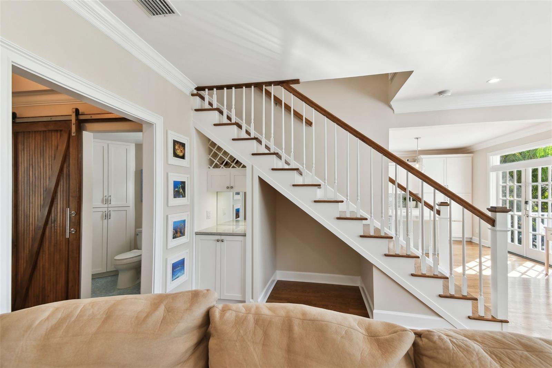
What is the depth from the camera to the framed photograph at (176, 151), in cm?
243.2
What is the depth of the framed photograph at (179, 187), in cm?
240.2
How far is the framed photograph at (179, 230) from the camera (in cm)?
240.0
